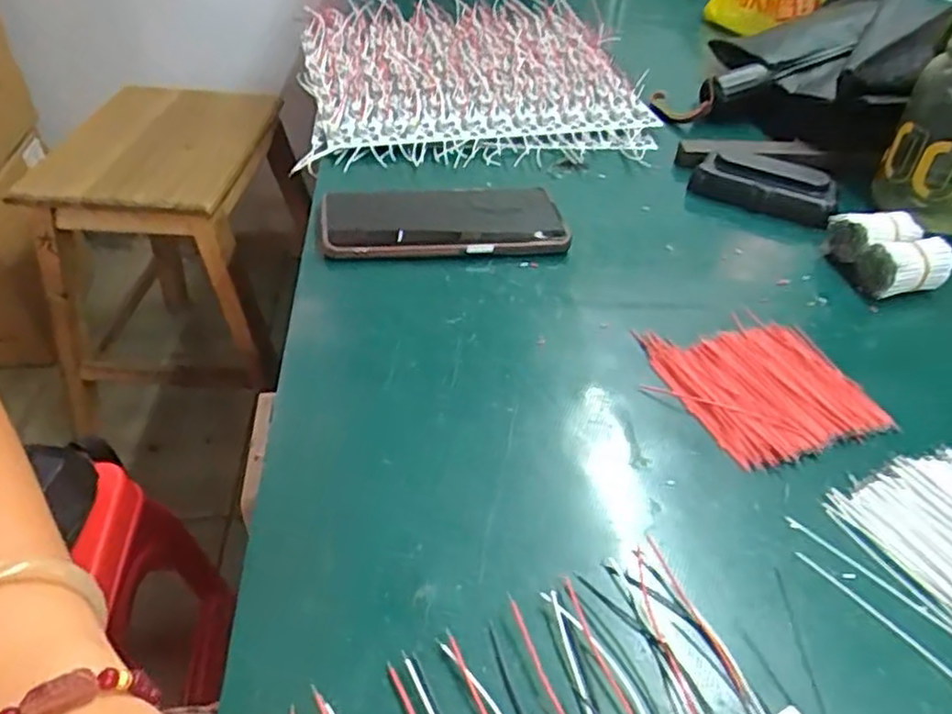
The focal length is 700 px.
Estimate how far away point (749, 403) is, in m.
0.378
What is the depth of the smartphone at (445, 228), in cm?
47.7
